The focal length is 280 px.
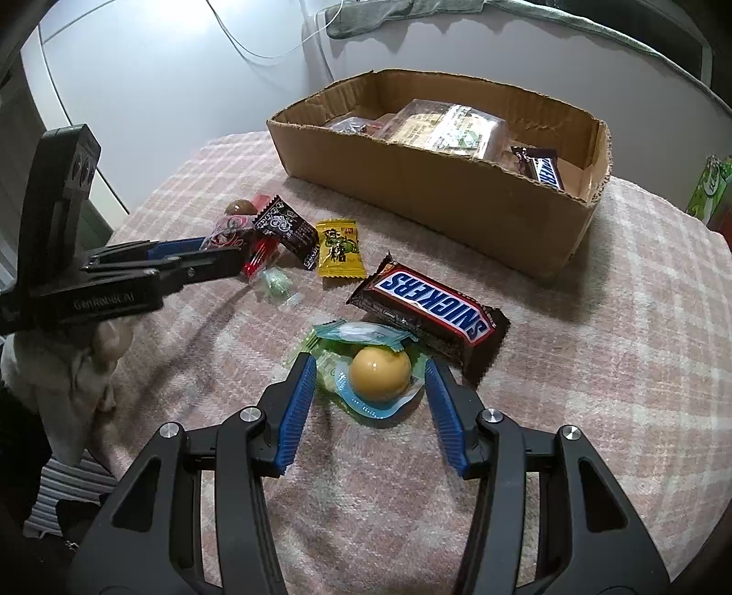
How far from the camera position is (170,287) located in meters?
0.120

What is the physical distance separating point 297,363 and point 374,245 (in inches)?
3.91

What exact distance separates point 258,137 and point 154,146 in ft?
0.675

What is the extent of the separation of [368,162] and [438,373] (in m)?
0.129

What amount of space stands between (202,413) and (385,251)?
0.489ft

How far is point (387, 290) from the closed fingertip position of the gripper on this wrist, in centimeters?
3.7

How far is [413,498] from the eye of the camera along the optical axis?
0.093 m

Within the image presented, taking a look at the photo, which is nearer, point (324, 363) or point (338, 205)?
point (324, 363)

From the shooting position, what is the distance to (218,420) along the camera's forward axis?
0.412ft

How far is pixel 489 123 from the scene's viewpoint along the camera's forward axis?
0.597ft

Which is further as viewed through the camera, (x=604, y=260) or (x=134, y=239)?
(x=134, y=239)

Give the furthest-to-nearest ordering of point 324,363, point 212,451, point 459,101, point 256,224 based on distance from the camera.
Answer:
point 459,101 → point 256,224 → point 324,363 → point 212,451

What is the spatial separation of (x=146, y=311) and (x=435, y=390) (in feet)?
0.431

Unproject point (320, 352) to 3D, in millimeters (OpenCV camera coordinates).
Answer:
(-23, 31, 132)

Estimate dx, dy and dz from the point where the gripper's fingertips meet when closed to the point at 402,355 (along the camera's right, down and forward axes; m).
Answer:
(0.013, -0.009, -0.014)

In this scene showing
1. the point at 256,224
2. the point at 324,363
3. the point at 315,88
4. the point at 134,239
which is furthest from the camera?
the point at 315,88

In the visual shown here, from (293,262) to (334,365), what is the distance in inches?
3.35

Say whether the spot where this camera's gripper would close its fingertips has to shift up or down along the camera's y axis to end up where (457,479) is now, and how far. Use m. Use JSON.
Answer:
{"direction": "down", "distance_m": 0.044}

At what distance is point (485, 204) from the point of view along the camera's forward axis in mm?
129

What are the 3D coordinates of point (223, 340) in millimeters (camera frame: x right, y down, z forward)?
(-89, 32, 155)

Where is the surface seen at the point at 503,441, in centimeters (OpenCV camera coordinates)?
(3.7, 4.1, 6.2)

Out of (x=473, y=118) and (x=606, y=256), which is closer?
(x=606, y=256)

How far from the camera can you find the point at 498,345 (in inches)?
5.01

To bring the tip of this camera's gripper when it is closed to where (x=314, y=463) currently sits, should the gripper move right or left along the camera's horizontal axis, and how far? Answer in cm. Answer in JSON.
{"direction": "left", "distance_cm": 2.6}

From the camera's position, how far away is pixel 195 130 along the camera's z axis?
0.392 metres

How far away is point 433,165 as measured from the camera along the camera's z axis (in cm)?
13.1

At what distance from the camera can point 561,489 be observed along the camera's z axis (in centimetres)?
4.6
